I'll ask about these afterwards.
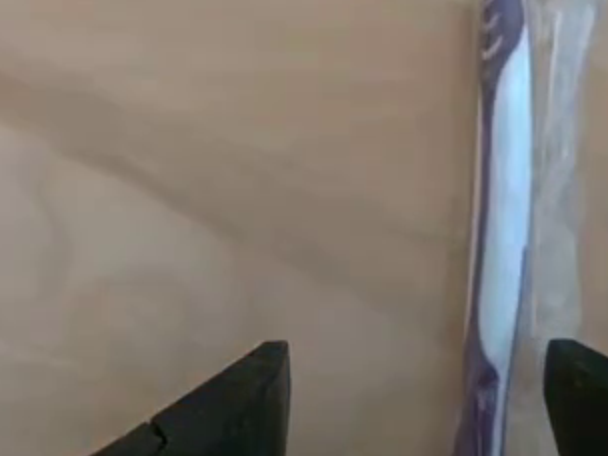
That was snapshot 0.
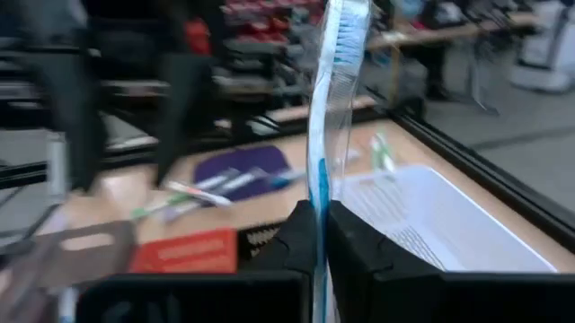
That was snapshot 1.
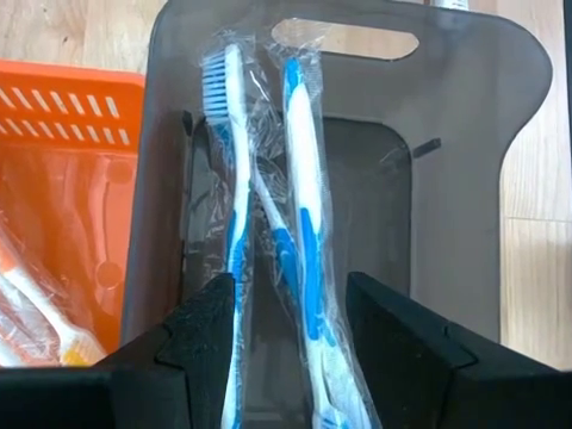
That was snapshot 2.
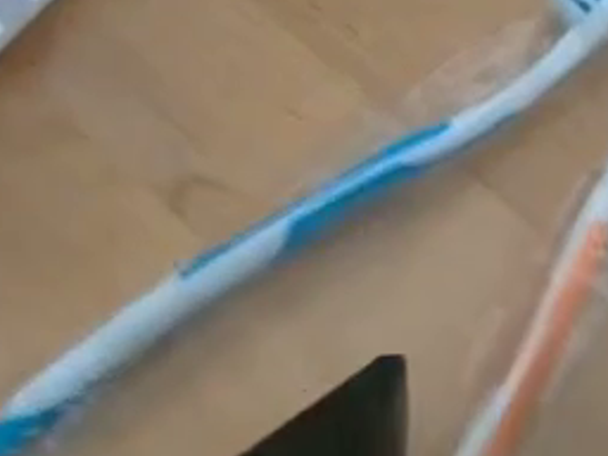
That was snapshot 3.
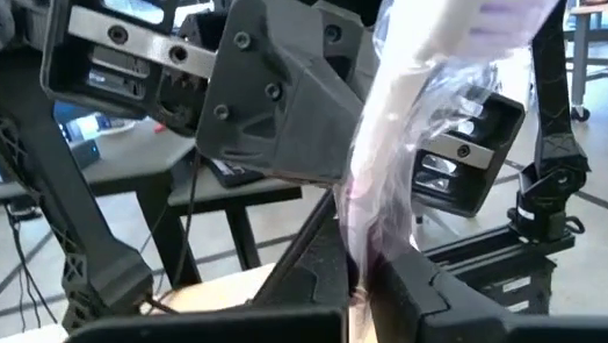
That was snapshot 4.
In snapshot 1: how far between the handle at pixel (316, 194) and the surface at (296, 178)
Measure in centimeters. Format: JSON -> {"answer_cm": 42.7}
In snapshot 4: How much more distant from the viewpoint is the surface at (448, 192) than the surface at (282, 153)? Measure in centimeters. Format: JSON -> {"answer_cm": 4.8}
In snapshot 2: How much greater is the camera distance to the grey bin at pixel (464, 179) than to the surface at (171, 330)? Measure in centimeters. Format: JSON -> {"answer_cm": 11.4}
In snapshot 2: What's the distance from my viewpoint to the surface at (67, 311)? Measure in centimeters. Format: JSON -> {"answer_cm": 15.0}
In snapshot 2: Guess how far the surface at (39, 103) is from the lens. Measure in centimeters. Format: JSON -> {"answer_cm": 14.8}
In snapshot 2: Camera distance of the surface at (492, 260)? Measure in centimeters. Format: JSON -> {"answer_cm": 16.0}
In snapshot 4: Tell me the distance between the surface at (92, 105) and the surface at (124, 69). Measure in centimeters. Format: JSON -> {"answer_cm": 1.8}
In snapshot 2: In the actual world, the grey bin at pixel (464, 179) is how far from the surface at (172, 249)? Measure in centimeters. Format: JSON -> {"answer_cm": 13.9}
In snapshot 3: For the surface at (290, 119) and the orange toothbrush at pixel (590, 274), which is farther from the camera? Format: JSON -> {"answer": "surface at (290, 119)"}
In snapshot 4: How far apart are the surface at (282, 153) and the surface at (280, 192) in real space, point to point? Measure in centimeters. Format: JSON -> {"answer_cm": 71.1}
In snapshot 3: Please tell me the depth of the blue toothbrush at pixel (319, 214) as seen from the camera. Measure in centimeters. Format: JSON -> {"answer_cm": 16.1}
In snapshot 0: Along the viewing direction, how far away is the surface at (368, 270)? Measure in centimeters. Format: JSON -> {"answer_cm": 12.1}
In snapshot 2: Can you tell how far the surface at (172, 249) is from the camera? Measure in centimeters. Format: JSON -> {"answer_cm": 17.9}
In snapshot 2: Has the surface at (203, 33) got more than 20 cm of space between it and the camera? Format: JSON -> {"answer": false}
